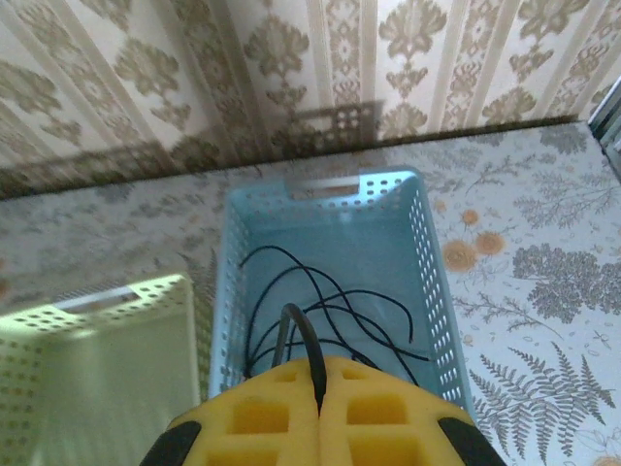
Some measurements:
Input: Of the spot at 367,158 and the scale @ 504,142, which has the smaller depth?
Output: No scale in view
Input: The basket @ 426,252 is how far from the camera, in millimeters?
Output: 379 millimetres
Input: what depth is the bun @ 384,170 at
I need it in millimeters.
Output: No bun in view
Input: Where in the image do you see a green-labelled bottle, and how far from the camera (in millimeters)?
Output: Green-labelled bottle not visible
